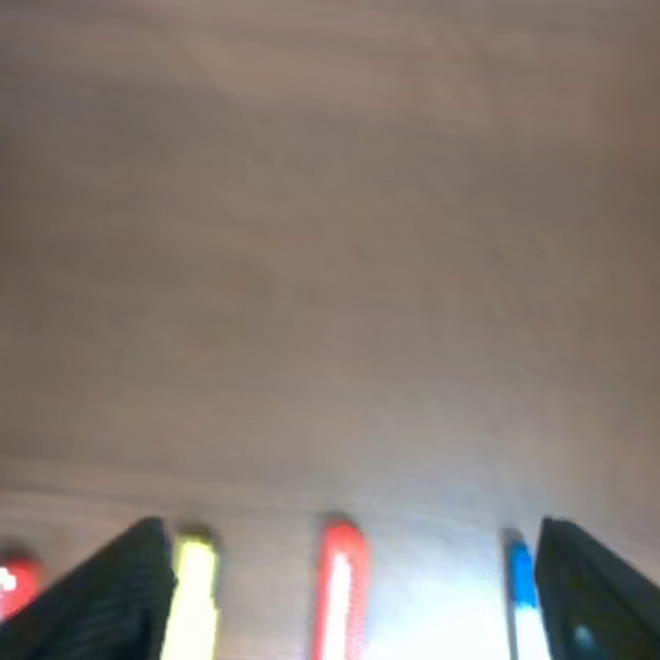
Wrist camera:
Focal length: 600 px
> Teleop check: in the wrist view, should I jog up or down to line up with the marker seen at (x=345, y=569), and how far?
1. 215 mm down
2. 215 mm up
1
> how much do we shift the wrist sideways to center the fingers on the marker seen at (x=345, y=569)
Roughly is fine.
9 mm left.
> How far ahead of your fingertips is the marker seen at (x=345, y=569), counting only the way the gripper faces?
1. 198 mm
2. 430 mm
1
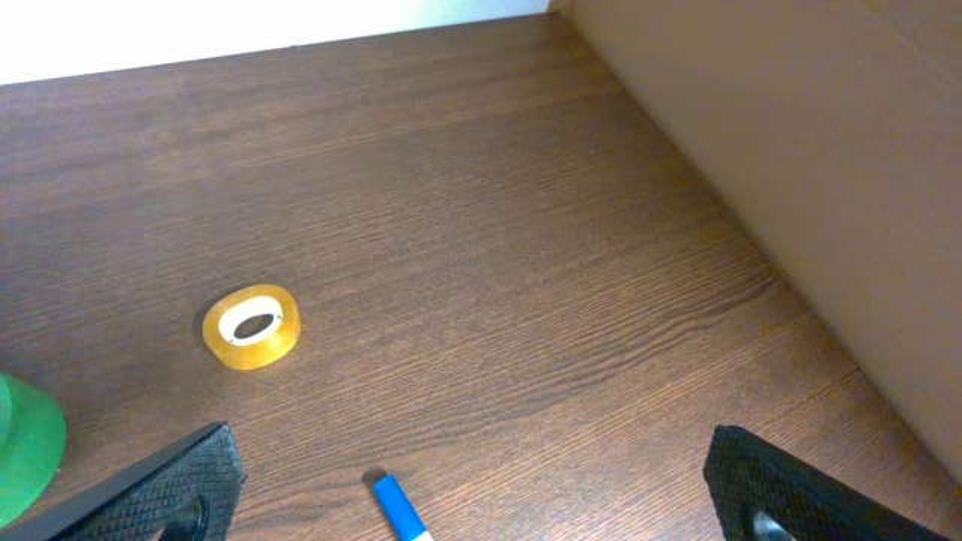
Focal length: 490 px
> how much do we shift the wrist sideways to center the fingers on the small yellow tape roll seen at (x=248, y=352)
1. 147 mm left
2. 147 mm right
1
> How far ahead of your fingertips is the small yellow tape roll seen at (x=248, y=352), counting only the way the gripper faces?
1. 188 mm
2. 349 mm
1
